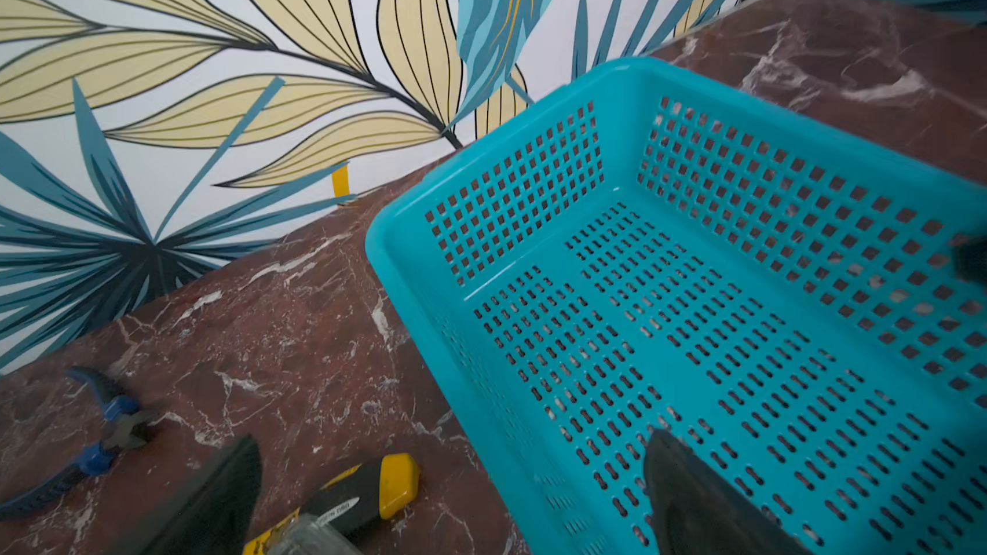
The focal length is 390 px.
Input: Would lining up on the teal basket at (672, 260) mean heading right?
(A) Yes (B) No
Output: (A) Yes
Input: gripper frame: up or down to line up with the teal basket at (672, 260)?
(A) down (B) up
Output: (A) down
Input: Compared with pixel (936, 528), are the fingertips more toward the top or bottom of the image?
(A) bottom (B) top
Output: (B) top
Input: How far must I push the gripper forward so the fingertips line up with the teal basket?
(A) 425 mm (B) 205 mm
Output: (B) 205 mm
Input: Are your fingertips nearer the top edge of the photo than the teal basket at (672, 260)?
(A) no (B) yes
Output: (A) no
